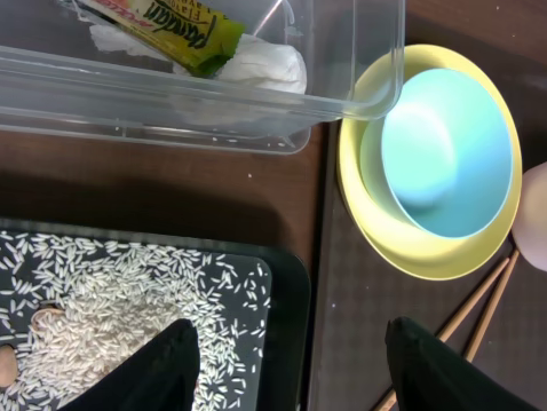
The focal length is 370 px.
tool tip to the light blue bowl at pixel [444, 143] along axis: 23 cm
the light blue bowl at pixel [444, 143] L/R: Right
